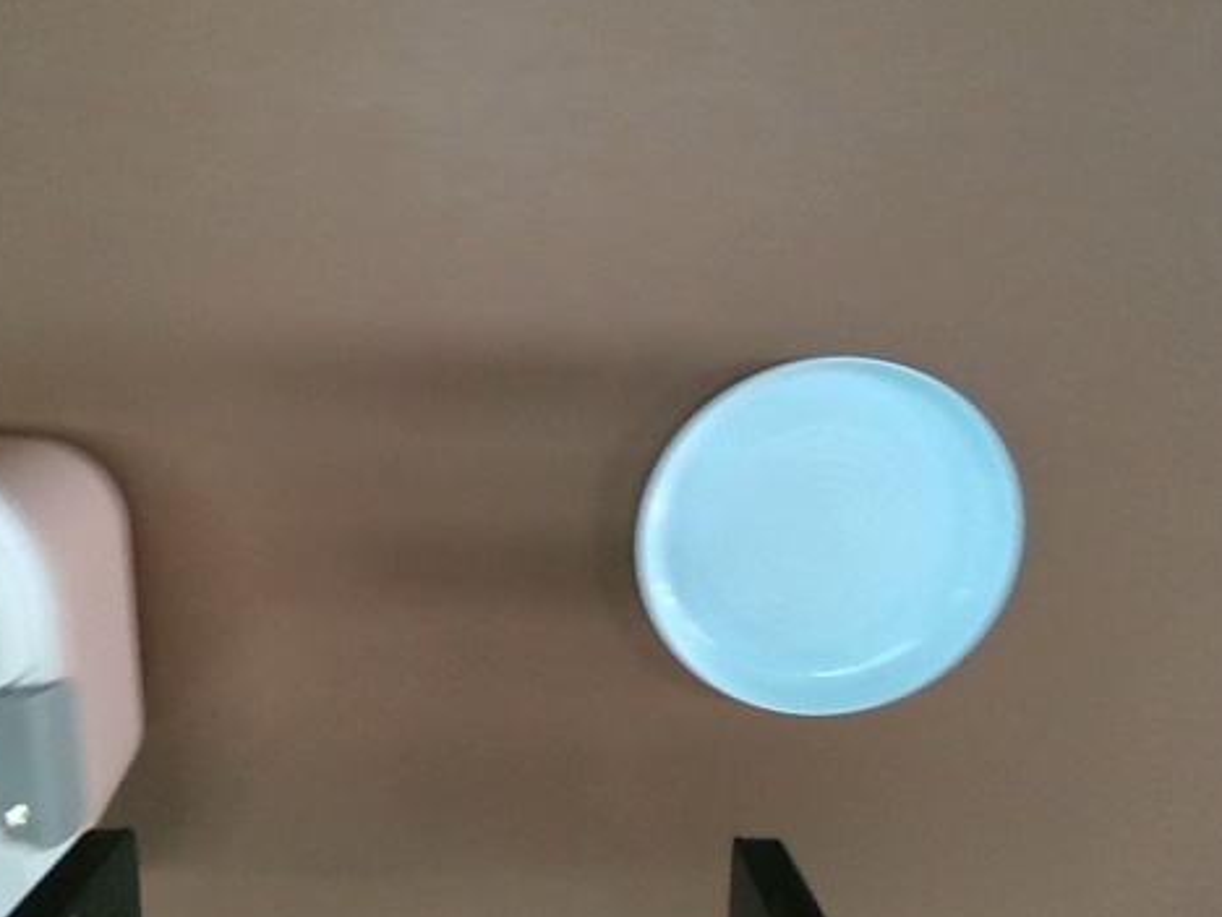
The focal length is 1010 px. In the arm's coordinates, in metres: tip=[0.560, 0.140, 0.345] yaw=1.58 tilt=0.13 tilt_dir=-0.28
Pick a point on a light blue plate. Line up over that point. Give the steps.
Light blue plate: at (831, 529)
Going straight down, the gripper lands at: (508, 441)
Gap right in the image ~ 0.162 m
Gap up in the image ~ -0.044 m
Image right, in the arm's axes = (cos(yaw), sin(yaw)) = (cos(1.58), sin(1.58)) = (-0.009, 1.000)
Image up, in the arm's axes = (-sin(yaw), cos(yaw)) = (-1.000, -0.009)
Move = gap right * image right + gap up * image up = 0.162 * (-0.009, 1.000) + (-0.044) * (-1.000, -0.009) = (0.043, 0.162) m
New position = tip + move = (0.560, 0.140) + (0.043, 0.162) = (0.603, 0.302) m
Length of the move = sqrt(0.043**2 + 0.162**2) = 0.168 m
Lined up already (within 0.02 m)? 0.168 >= 0.02, so no
